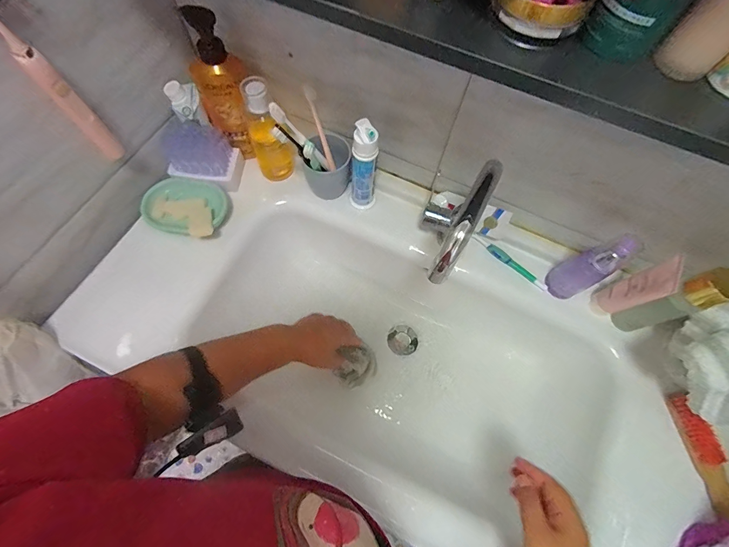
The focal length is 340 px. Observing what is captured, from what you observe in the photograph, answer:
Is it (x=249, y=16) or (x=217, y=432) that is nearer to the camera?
(x=217, y=432)

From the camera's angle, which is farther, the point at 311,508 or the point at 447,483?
the point at 447,483

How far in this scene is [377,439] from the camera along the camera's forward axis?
584mm

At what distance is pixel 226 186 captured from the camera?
1.996 feet

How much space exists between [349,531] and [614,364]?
48.3cm

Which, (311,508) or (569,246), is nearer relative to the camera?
(311,508)

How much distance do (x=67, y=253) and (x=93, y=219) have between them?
64 mm

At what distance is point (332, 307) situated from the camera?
0.647 metres

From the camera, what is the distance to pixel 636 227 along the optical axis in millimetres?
480

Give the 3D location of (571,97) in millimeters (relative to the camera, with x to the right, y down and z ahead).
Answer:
(158, -135, 261)

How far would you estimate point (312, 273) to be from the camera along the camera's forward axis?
0.632 meters

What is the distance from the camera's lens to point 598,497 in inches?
19.67

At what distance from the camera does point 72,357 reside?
489 millimetres

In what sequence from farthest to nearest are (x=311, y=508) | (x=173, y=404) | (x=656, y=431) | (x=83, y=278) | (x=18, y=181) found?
(x=83, y=278)
(x=656, y=431)
(x=18, y=181)
(x=173, y=404)
(x=311, y=508)

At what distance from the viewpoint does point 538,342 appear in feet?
2.018

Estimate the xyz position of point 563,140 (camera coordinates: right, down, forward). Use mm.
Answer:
(253, -169, 435)

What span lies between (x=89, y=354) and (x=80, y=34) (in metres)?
0.428

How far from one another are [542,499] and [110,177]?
74.3 cm

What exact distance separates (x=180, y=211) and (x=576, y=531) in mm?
675

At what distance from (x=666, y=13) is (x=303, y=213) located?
52.2 centimetres

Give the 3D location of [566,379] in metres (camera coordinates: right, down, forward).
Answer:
(0.342, 0.179, 0.580)

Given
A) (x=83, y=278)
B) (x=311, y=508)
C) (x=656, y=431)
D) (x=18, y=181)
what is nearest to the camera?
(x=311, y=508)

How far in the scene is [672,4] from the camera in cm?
23.4
